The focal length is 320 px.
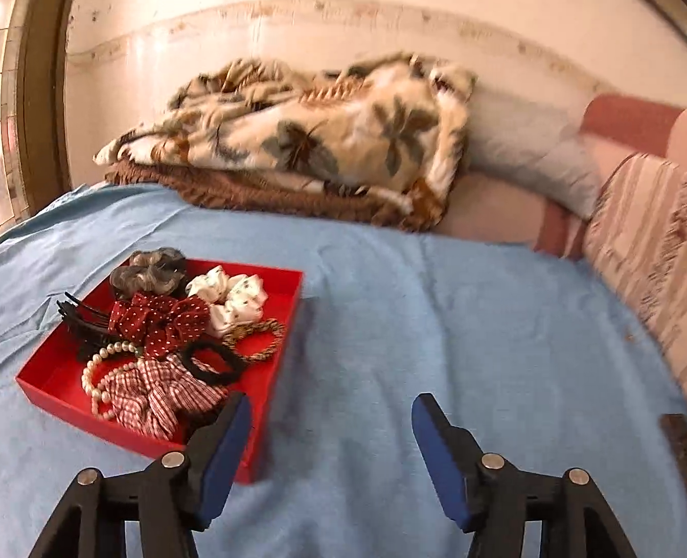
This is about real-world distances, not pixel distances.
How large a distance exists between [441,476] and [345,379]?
0.201 metres

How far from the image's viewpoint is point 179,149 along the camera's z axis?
552 millimetres

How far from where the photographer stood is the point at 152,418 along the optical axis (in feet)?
0.574

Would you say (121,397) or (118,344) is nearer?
(121,397)

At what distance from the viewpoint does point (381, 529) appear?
0.501 ft

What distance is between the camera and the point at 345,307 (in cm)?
36.6

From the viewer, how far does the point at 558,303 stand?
437mm

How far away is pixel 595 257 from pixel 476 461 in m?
0.732

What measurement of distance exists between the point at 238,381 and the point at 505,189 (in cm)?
63.4

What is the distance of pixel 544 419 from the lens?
0.795ft

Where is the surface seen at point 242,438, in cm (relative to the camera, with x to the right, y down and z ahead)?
(-3.5, 5.5, 9.5)

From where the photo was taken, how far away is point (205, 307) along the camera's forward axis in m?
0.272

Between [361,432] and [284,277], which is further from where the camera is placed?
[284,277]

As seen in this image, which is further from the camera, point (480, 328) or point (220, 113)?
point (220, 113)

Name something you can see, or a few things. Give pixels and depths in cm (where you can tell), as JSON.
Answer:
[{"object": "black clip", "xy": [82, 321], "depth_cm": 21.5}, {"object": "gingham scrunchie", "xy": [159, 392], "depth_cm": 18.6}, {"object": "grey scrunchie", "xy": [149, 270], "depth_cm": 27.8}, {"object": "red tray", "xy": [62, 395]}, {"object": "blue sheet", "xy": [440, 321], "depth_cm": 36.1}, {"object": "pearl bracelet", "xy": [100, 372]}]

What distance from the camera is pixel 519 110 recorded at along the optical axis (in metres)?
0.602

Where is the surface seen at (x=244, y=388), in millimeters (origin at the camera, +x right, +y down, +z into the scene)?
(-82, 90, 239)

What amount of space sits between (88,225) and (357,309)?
23.27 inches
